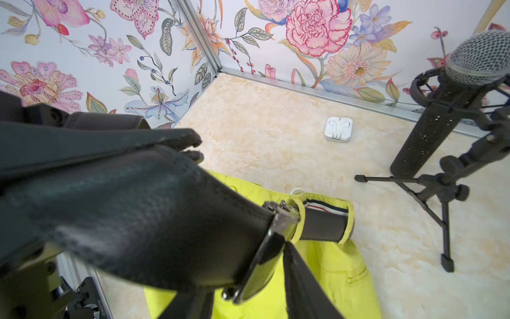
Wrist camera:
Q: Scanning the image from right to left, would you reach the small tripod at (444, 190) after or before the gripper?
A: before
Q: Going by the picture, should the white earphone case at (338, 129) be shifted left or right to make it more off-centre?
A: right
